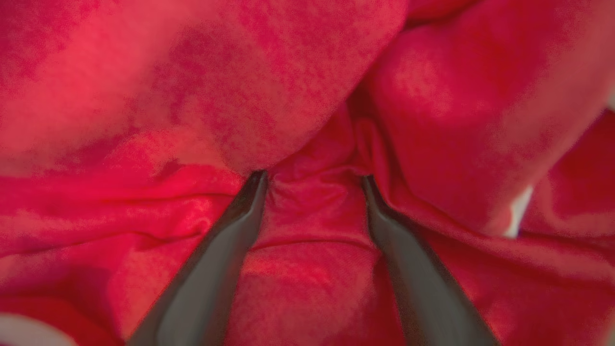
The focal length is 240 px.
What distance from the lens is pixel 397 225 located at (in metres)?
0.08

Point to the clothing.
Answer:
[298,86]
